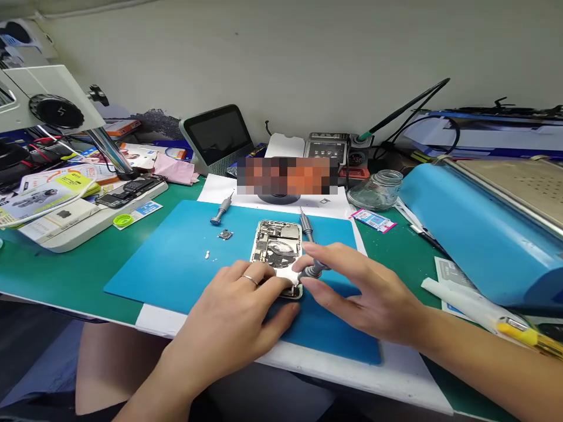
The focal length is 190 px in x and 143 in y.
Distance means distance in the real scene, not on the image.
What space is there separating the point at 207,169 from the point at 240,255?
9.99 inches

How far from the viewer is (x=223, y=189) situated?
37.0cm

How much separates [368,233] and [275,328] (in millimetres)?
235

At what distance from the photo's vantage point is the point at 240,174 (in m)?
0.367

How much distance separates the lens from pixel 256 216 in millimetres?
334

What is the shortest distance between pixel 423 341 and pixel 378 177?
275mm

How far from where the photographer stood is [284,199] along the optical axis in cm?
37.9

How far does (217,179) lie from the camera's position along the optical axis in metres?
0.381

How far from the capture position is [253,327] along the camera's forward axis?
169 mm

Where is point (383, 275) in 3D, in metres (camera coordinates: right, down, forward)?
(0.078, 0.068, 0.173)

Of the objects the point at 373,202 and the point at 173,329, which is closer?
the point at 173,329

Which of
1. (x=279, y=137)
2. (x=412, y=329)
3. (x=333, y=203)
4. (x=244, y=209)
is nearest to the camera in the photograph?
(x=412, y=329)

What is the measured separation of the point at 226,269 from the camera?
0.216 meters

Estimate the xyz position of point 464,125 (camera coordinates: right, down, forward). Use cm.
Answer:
(35.3, -22.8, 45.3)

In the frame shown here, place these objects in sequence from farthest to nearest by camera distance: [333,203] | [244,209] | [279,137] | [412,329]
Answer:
[279,137], [333,203], [244,209], [412,329]

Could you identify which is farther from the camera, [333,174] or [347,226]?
[333,174]

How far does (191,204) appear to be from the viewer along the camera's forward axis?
332 mm

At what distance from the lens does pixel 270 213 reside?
1.125 ft

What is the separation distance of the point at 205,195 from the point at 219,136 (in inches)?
21.14

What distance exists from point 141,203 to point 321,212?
35.4 cm

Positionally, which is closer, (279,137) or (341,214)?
(341,214)

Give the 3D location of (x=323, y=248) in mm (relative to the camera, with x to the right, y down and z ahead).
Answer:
(31, 39, 157)

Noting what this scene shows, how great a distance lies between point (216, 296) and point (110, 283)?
0.163m
